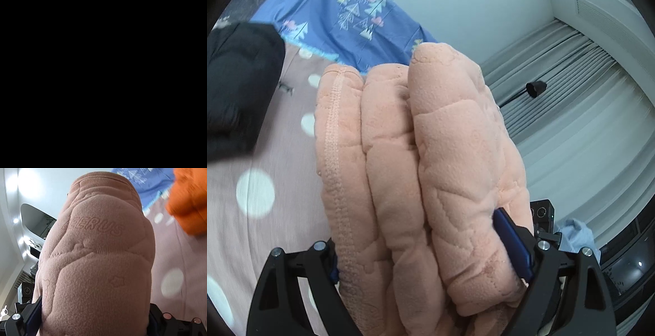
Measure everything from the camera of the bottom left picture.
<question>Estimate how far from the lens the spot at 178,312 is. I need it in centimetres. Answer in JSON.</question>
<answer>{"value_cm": 17.7}</answer>
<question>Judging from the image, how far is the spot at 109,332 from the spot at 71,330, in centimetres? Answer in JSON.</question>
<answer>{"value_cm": 2.4}</answer>
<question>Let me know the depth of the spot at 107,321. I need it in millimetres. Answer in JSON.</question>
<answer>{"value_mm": 62}</answer>
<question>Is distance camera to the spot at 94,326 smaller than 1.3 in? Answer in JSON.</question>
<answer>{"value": false}</answer>
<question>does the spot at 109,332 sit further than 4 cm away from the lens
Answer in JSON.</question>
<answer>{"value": true}</answer>
